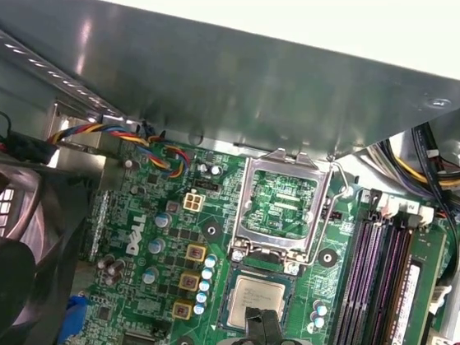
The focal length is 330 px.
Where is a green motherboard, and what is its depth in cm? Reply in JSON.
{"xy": [142, 314], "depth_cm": 20.7}
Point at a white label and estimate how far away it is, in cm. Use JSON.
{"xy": [136, 237], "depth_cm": 20.8}
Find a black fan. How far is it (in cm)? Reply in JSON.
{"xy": [27, 264], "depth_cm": 12.0}
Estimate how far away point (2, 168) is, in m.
0.130
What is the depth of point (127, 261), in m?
0.207
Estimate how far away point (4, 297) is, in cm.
11.2
